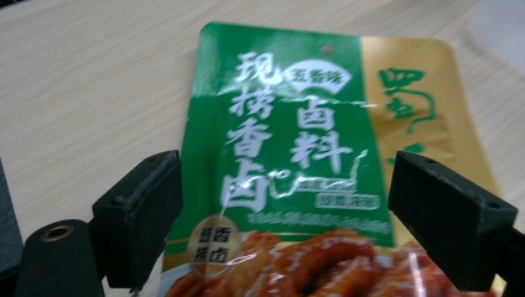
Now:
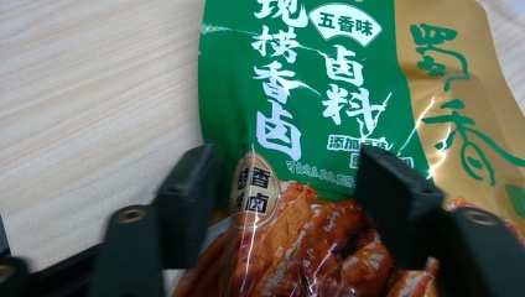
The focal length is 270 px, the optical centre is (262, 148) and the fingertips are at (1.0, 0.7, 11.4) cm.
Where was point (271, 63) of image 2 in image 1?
[247, 120]
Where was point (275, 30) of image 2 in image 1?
[253, 89]
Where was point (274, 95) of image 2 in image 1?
[244, 152]
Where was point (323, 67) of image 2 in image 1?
[295, 117]
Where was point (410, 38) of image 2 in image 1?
[378, 83]
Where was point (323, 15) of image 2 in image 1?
[297, 71]
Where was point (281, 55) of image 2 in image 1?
[257, 111]
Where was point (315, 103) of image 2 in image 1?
[284, 151]
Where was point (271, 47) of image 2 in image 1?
[248, 106]
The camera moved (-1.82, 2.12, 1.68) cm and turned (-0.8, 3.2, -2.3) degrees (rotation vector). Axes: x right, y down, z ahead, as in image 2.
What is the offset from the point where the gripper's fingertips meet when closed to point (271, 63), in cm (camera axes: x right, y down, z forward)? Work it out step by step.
In image 1: (247, 120)
Lens distortion: small
Without the rotation = (247, 120) rotated by (0.8, -3.2, 2.3) degrees = (233, 115)
Parallax in y = 115 − 63 = 52 px
Pixels from centre = 115 − 148 = -33 px
Depth = (focal length × move down − pixels from centre × move ahead) ÷ parallax = (270 × 2.12 − (-33) × 1.68) ÷ 52 = (572.4 − (-55.44)) ÷ 52 = 627.84 ÷ 52 = 12.1 cm
Right of the camera = (x − centre x) × depth ÷ focal length = (271 − 262) × 12.1 ÷ 270 = 0.4 cm
Down from the camera = (y − centre y) × depth ÷ focal length = (63 − 148) × 12.1 ÷ 270 = -3.8 cm
Offset = (right, down, depth) − fingertips = (0.4, -3.8, 12.1) − (1.0, 0.7, 11.4) = (-0.6, -4.5, 0.7) cm
Is that point where the fingertips would close? no
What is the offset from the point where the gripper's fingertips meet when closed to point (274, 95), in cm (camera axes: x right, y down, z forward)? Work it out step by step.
In image 1: (244, 152)
Lens distortion: small
Without the rotation = (244, 152) rotated by (0.8, -3.2, 2.3) degrees = (229, 147)
Parallax in y = 147 − 95 = 52 px
Pixels from centre = 147 − 148 = -1 px
Depth = (focal length × move down − pixels from centre × move ahead) ÷ parallax = (270 × 2.12 − (-1) × 1.68) ÷ 52 = (572.4 − (-1.68)) ÷ 52 = 574.08 ÷ 52 = 11.0 cm
Right of the camera = (x − centre x) × depth ÷ focal length = (274 − 262) × 11.0 ÷ 270 = 0.5 cm
Down from the camera = (y − centre y) × depth ÷ focal length = (95 − 148) × 11.0 ÷ 270 = -2.2 cm
Offset = (right, down, depth) − fingertips = (0.5, -2.2, 11.0) − (1.0, 0.7, 11.4) = (-0.5, -2.9, -0.4) cm
Is that point where the fingertips would close? no
